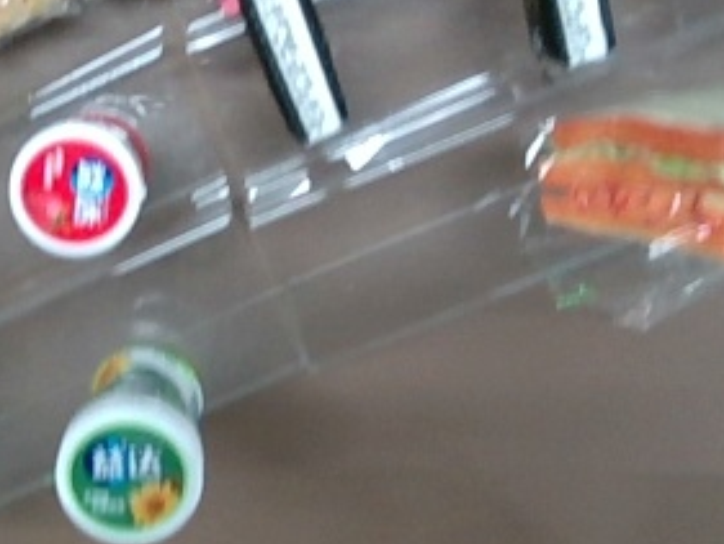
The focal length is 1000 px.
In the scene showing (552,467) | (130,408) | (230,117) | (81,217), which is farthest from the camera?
(552,467)

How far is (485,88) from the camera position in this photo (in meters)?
0.58

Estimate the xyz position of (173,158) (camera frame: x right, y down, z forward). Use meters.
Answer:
(-0.108, -0.065, 0.560)

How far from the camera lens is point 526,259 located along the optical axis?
0.60 metres

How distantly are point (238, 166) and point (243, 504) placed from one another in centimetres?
21.2

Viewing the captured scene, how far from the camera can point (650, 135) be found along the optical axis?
383mm

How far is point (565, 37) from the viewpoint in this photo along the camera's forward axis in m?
0.44

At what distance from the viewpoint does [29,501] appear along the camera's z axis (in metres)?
0.60

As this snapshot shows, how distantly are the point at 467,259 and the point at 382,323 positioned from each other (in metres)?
0.06

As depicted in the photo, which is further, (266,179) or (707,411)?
(707,411)

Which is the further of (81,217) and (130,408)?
(81,217)

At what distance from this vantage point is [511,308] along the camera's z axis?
2.014ft

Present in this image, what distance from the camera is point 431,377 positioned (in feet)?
2.02

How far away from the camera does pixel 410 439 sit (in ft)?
2.05

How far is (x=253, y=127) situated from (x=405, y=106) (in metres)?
0.09

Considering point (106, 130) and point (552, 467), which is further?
point (552, 467)

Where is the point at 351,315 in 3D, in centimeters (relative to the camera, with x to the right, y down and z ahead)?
(-0.8, 2.6, 59.9)

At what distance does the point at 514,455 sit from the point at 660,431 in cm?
9.1

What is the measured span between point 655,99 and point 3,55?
0.34 meters

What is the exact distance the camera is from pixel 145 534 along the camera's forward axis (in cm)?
36.9

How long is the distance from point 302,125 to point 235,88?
0.14 meters

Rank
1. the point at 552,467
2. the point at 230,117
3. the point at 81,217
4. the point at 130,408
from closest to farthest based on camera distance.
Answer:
the point at 130,408, the point at 81,217, the point at 230,117, the point at 552,467

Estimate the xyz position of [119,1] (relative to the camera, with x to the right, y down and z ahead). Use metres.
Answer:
(-0.135, -0.151, 0.535)
